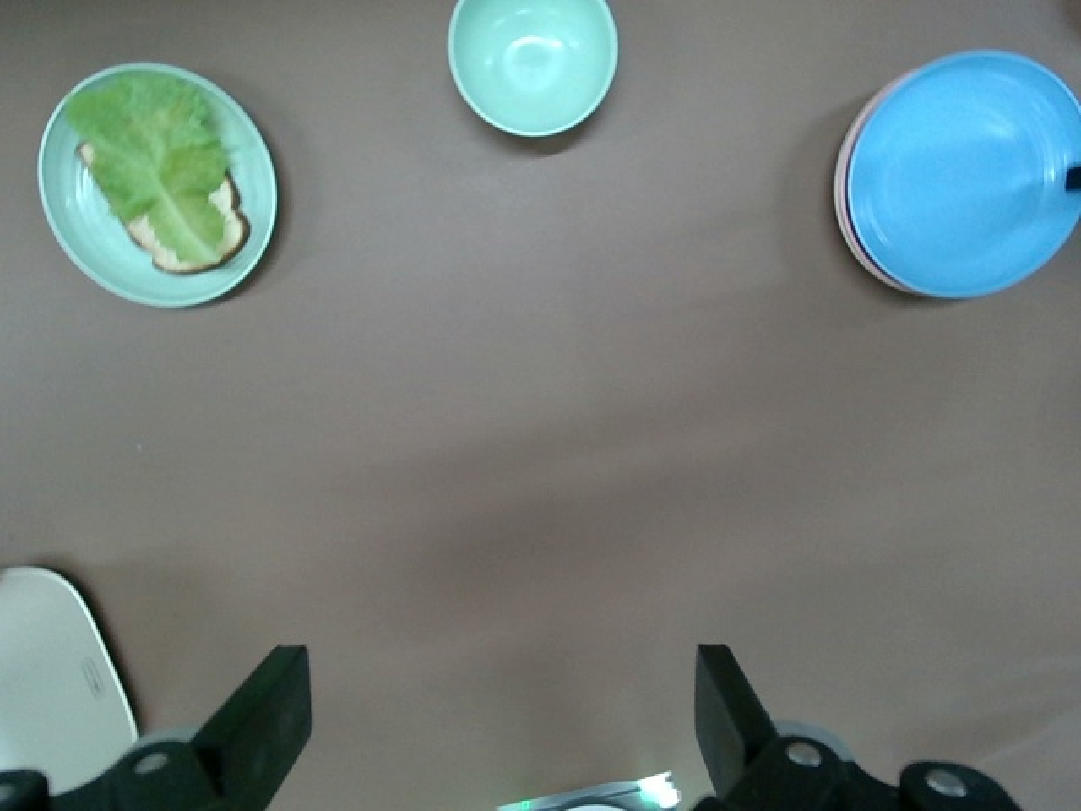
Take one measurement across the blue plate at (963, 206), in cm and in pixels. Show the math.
True size ≈ 20.6 cm
Edges: (963, 53), (963, 296)
Size in the image = 296 − 53 = 243 px
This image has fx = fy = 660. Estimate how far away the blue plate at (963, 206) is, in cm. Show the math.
Depth = focal length × true size ÷ size in the image = 660 × 20.6 ÷ 243 = 56.0 cm
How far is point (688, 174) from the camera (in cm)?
58.9
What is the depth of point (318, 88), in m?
0.565
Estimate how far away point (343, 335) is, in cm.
60.8
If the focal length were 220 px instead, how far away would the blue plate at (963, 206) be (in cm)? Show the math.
Depth = focal length × true size ÷ size in the image = 220 × 20.6 ÷ 243 = 18.7 cm
